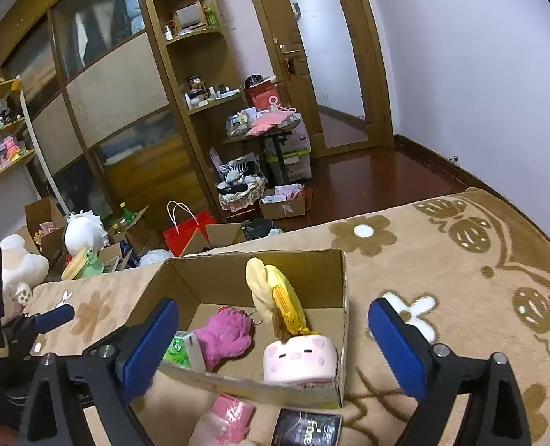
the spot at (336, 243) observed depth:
404 mm
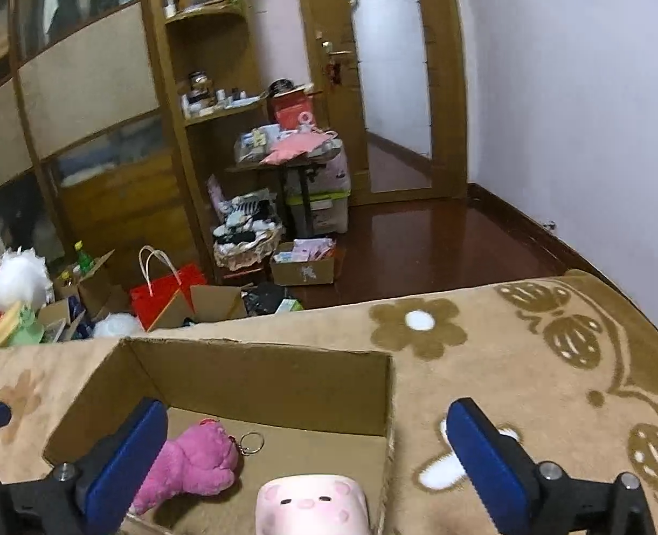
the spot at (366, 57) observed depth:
1598 mm
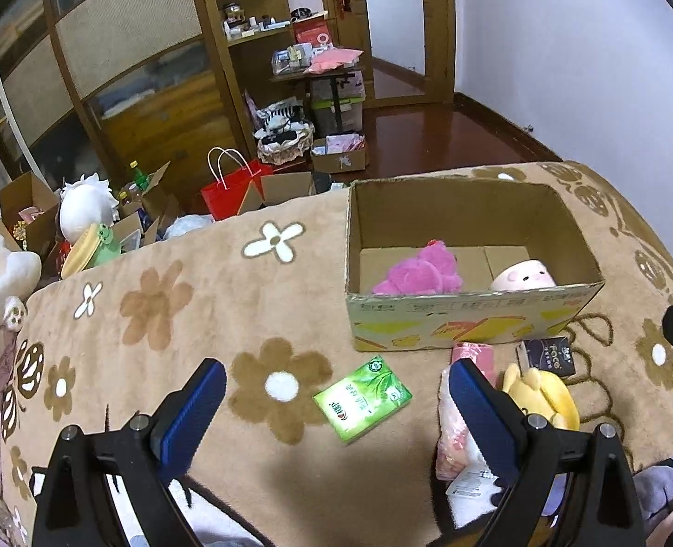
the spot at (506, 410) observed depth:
70 mm
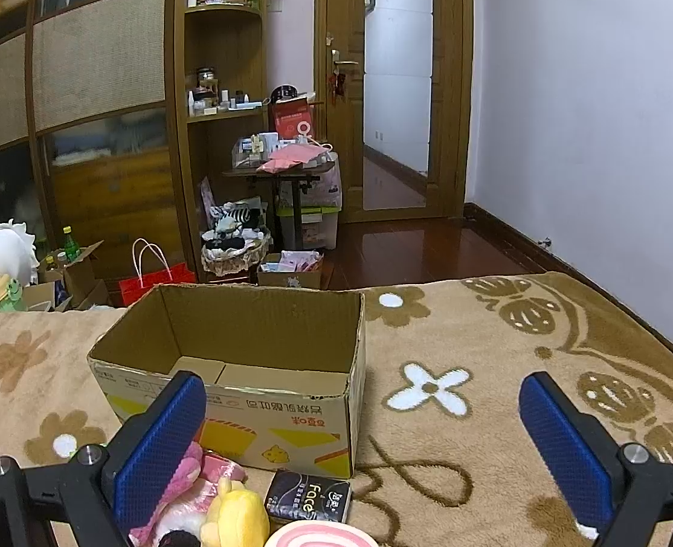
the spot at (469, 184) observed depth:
2182 mm
